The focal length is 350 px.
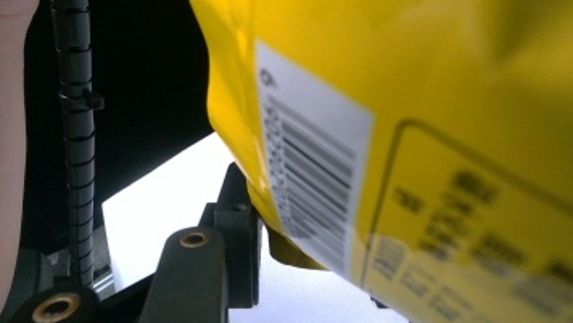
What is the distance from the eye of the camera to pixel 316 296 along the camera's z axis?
21.8 cm

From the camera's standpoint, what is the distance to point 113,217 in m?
0.334

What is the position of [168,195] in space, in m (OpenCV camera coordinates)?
(-0.113, 0.032, 0.329)

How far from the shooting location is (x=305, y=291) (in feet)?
0.730

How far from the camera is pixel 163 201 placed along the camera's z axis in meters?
0.325

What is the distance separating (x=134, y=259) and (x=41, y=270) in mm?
67

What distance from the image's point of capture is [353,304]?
207 mm

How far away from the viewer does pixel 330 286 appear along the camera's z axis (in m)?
0.219

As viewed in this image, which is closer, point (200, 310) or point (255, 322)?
point (200, 310)

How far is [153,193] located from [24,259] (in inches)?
4.61

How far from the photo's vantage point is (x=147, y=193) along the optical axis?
341mm

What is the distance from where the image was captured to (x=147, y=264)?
279mm

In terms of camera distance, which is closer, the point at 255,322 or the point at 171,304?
the point at 171,304

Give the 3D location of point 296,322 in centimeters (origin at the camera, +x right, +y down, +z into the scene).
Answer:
(0.6, 9.8, 21.0)

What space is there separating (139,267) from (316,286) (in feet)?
0.496

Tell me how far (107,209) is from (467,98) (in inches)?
14.72

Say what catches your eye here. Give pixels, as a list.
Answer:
- yellow snack bag [420, 95]
- white barcode label [309, 177]
